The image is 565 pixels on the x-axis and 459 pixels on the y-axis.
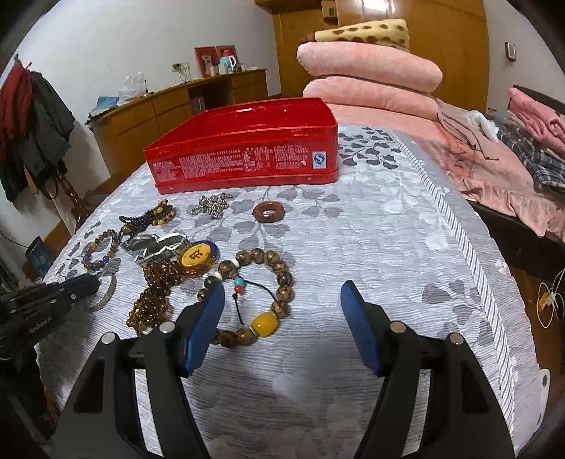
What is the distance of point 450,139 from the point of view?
553mm

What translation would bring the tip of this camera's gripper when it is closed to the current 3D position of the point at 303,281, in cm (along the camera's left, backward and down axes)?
(-1.3, -2.0, -0.2)

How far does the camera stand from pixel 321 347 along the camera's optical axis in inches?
4.40

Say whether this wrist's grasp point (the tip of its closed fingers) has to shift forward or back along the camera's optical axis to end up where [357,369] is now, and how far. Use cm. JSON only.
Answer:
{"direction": "back", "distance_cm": 3.2}

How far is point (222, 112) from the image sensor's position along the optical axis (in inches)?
15.17

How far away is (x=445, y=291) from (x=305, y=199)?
15.9 cm

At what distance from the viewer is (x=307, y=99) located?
0.36 metres

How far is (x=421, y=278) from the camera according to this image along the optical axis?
13.6cm

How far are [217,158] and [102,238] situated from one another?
183 millimetres

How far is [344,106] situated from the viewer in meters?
0.79

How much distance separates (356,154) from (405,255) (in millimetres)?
196

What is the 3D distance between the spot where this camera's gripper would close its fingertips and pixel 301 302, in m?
0.02

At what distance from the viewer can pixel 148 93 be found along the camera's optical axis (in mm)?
1280

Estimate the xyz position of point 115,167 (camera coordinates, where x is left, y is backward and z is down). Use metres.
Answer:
(1.334, -1.290, -0.508)

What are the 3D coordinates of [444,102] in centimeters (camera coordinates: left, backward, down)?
(-228.7, -201.0, -183.6)

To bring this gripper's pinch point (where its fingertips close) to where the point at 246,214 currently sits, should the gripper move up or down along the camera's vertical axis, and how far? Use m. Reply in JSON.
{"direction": "up", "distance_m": 0.054}

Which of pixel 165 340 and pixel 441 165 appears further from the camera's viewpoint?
pixel 441 165

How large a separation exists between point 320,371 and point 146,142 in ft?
5.76

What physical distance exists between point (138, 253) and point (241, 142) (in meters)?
0.15

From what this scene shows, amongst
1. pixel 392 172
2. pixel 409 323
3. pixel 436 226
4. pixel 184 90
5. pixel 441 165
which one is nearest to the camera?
pixel 409 323

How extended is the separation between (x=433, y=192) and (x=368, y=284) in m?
0.16

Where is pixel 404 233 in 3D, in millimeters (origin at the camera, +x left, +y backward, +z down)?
(-107, -171, 2)

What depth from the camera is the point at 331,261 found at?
16.0cm

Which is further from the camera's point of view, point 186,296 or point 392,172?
point 392,172

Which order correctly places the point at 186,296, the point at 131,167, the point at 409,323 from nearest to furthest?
the point at 409,323
the point at 186,296
the point at 131,167

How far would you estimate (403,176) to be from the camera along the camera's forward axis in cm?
24.4
